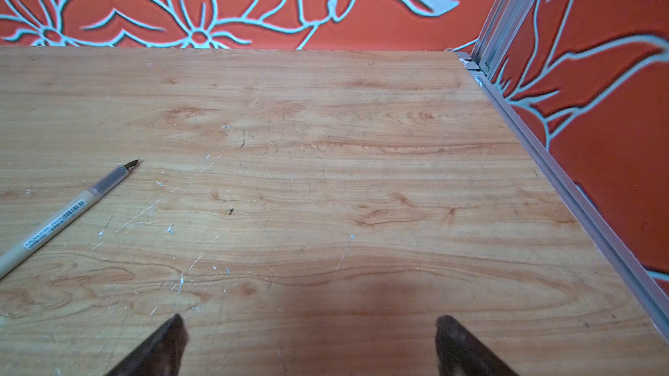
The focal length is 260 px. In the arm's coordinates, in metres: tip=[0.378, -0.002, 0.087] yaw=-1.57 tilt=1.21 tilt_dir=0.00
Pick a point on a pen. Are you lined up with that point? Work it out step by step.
Pen: pixel (35, 242)
Going straight down, the gripper lands at: (308, 369)
Gap right in the image ≈ -0.197 m
Gap up in the image ≈ 0.072 m
Image right, in the arm's axes = (cos(yaw), sin(yaw)) = (cos(-1.57), sin(-1.57)) = (0.001, -1.000)
Image up, in the arm's axes = (-sin(yaw), cos(yaw)) = (1.000, 0.001)
Move = gap right × image right + gap up × image up = -0.197 × (0.001, -1.000) + 0.072 × (1.000, 0.001) = (0.072, 0.197) m
New position = tip + move = (0.378, -0.002) + (0.072, 0.197) = (0.450, 0.195) m
Length of the move = √(0.072² + 0.197²) = 0.210 m
Lined up (within 0.02 m)? 0.210 ≥ 0.02, so no
